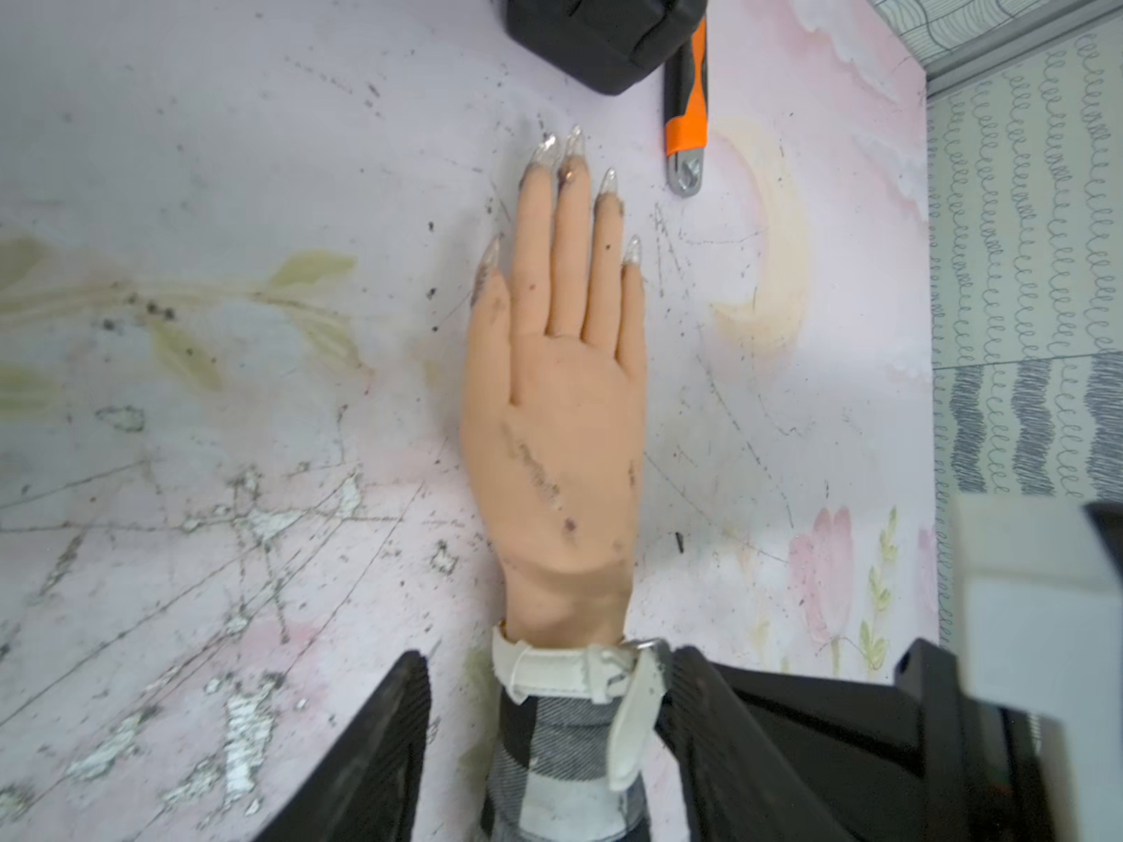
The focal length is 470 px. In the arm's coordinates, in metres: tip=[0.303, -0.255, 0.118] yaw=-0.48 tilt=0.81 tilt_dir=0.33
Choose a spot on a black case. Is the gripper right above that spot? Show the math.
Black case: at (609, 42)
Going straight down, the gripper lands at: (390, 574)
Offset right in the picture ~ 0.076 m
Offset up in the picture ~ 0.211 m
Picture right, in the arm's axes = (cos(yaw), sin(yaw)) = (cos(-0.48), sin(-0.48)) = (0.887, -0.462)
Picture up, in the arm's axes = (-sin(yaw), cos(yaw)) = (0.462, 0.887)
Move = offset right * picture right + offset up * picture up = 0.076 * (0.887, -0.462) + 0.211 * (0.462, 0.887) = (0.165, 0.152) m
New position = tip + move = (0.303, -0.255) + (0.165, 0.152) = (0.468, -0.103) m
Distance to move = sqrt(0.165**2 + 0.152**2) = 0.224 m
Lined up (within 0.02 m)? 0.224 >= 0.02, so no
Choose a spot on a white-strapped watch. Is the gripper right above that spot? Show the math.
White-strapped watch: at (599, 673)
Going straight down, the gripper lands at: (390, 574)
Offset right in the picture ~ 0.049 m
Offset up in the picture ~ -0.024 m
Picture right, in the arm's axes = (cos(yaw), sin(yaw)) = (cos(-0.48), sin(-0.48)) = (0.887, -0.462)
Picture up, in the arm's axes = (-sin(yaw), cos(yaw)) = (0.462, 0.887)
Move = offset right * picture right + offset up * picture up = 0.049 * (0.887, -0.462) + (-0.024) * (0.462, 0.887) = (0.032, -0.044) m
New position = tip + move = (0.303, -0.255) + (0.032, -0.044) = (0.335, -0.299) m
Distance to move = sqrt(0.032**2 + (-0.044)**2) = 0.054 m
Lined up (within 0.02 m)? 0.054 >= 0.02, so no
